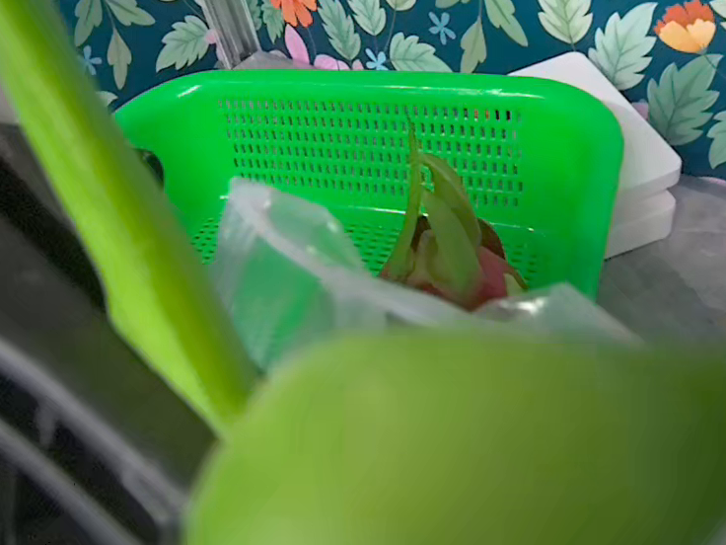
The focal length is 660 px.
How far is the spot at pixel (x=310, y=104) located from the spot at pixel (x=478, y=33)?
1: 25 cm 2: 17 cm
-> 2
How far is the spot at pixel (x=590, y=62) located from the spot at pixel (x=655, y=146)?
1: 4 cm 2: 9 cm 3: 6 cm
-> 2
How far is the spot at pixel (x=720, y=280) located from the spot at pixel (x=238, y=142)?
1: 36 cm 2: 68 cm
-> 1
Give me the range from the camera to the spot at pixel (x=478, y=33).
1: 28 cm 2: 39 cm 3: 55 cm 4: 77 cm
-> 3
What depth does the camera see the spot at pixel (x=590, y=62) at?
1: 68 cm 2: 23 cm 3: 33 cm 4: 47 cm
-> 4
